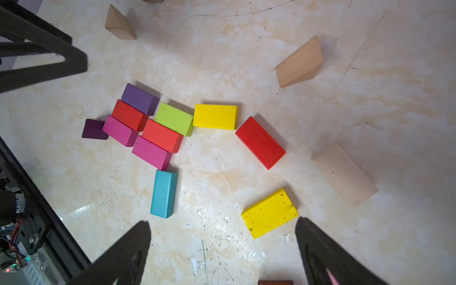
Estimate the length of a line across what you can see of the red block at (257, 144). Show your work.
Actual size ≈ 3.0 cm
Edge pixels: (251, 151), (269, 134)
Size in pixels = sqrt((269 - 251)^2 + (151 - 134)^2) = 25 px
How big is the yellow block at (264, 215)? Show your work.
Actual size ≈ 6.1 cm
Edge pixels: (246, 226), (291, 201)
Size in pixels = sqrt((291 - 246)^2 + (226 - 201)^2) = 51 px
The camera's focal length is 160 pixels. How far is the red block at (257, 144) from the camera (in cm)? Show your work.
Distance from the camera = focal length * actual size / size in pixels = 160 * 3.0 / 25 = 19.2 cm
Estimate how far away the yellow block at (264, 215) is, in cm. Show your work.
Distance from the camera = focal length * actual size / size in pixels = 160 * 6.1 / 51 = 19.1 cm
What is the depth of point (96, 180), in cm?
29.1
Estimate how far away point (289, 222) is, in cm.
19.9
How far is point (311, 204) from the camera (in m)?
0.194
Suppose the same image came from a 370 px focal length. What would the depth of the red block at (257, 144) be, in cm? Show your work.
Distance from the camera = focal length * actual size / size in pixels = 370 * 3.0 / 25 = 44.4 cm
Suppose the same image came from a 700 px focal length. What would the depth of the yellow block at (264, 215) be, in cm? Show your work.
Distance from the camera = focal length * actual size / size in pixels = 700 * 6.1 / 51 = 83.7 cm
